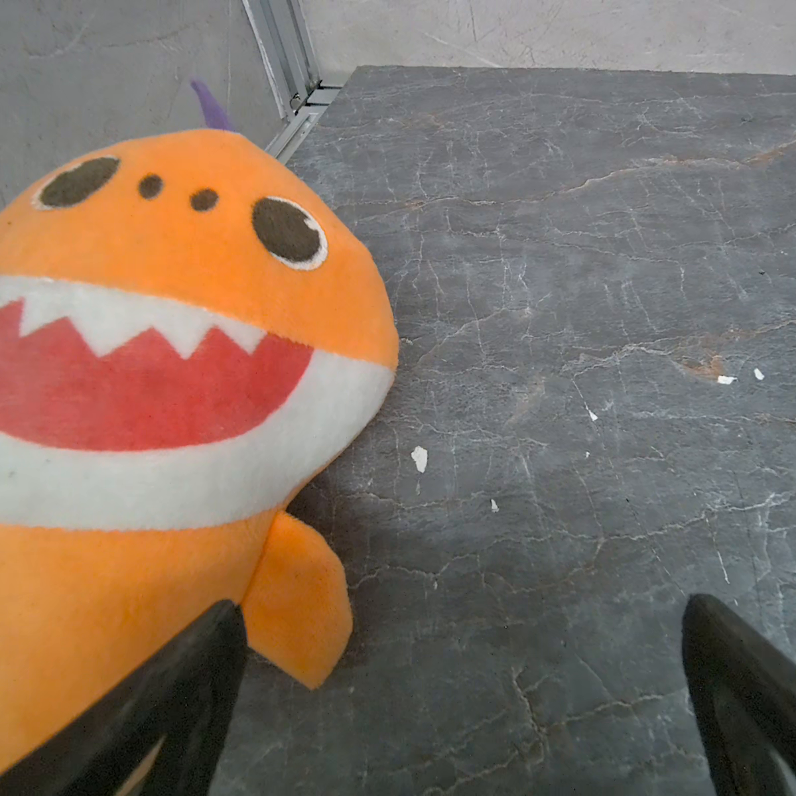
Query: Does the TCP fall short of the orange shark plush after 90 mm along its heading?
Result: No.
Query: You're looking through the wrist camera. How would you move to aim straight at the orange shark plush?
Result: Left 67 mm and up 48 mm.
